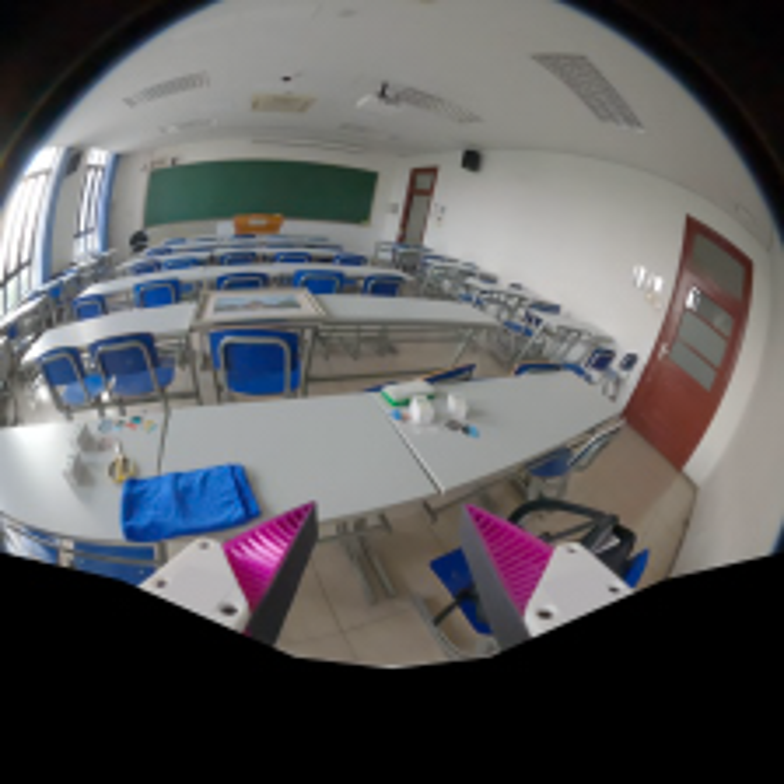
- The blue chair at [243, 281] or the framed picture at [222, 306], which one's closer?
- the framed picture
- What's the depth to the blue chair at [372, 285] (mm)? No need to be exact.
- 2317 millimetres
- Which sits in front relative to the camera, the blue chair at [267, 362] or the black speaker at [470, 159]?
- the blue chair
